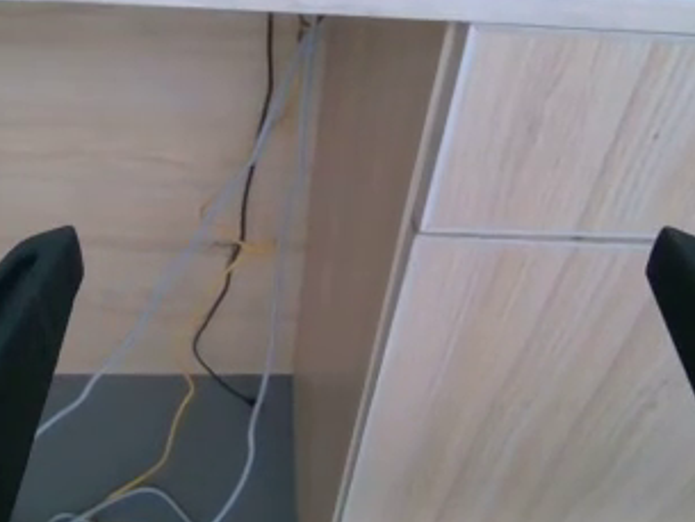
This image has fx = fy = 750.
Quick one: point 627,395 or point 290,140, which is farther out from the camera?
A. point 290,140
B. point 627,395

A

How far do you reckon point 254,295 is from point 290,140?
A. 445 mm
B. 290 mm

B

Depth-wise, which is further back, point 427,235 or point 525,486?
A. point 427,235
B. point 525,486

B

